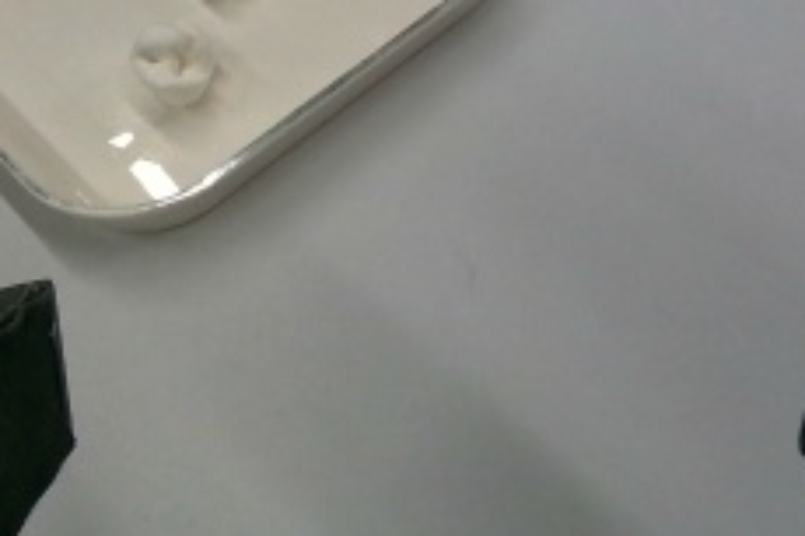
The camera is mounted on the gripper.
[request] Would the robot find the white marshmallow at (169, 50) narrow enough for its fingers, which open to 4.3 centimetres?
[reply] yes
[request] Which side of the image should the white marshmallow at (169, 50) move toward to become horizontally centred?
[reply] right
